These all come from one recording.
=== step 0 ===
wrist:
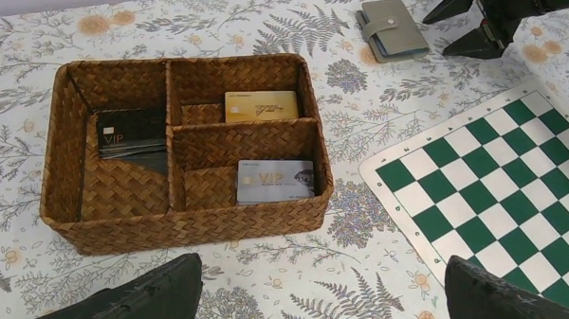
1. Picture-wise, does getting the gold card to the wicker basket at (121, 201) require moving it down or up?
down
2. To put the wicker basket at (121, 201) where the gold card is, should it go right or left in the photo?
right
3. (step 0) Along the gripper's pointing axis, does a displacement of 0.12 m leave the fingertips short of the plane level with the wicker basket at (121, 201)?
Yes
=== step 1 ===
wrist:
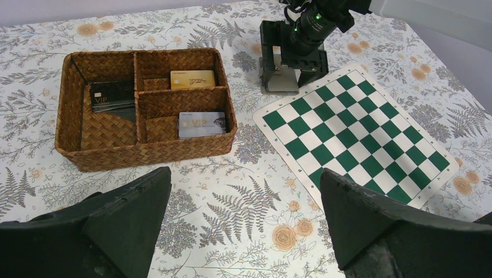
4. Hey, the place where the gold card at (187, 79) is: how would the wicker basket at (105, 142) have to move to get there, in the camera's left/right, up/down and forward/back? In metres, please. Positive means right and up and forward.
(0.13, 0.12, 0.06)
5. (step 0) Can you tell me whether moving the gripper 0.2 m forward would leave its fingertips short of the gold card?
Yes
